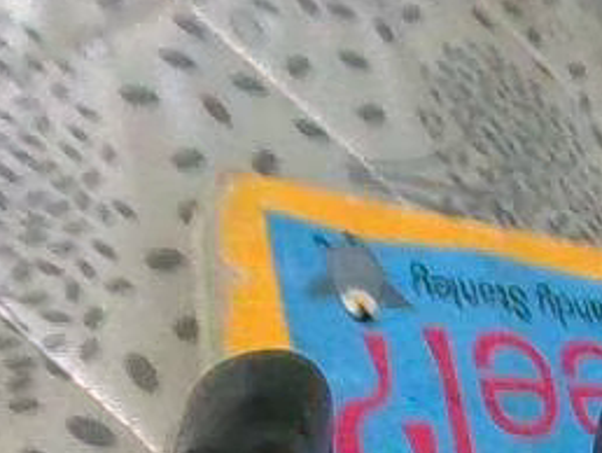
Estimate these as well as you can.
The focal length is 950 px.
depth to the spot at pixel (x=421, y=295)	22.7 cm
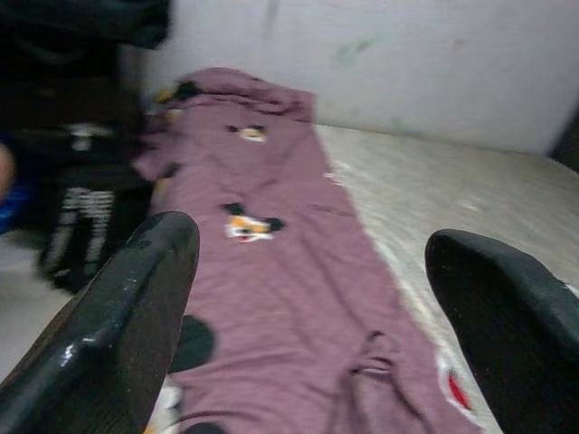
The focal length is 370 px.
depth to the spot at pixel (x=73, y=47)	82.6 cm
